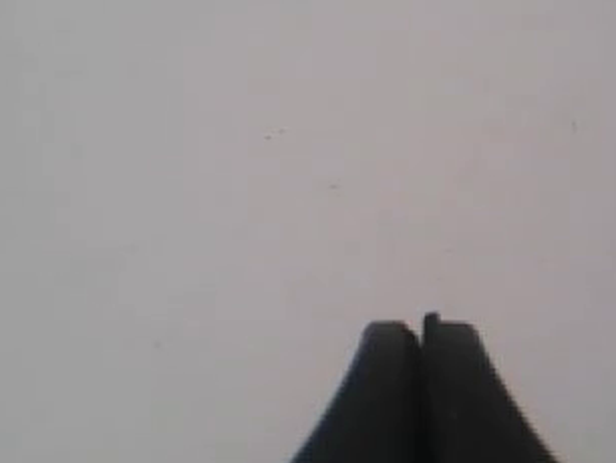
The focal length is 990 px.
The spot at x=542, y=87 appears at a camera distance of 39 cm.
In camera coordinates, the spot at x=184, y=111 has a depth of 41 cm.
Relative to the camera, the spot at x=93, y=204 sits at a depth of 38 cm.
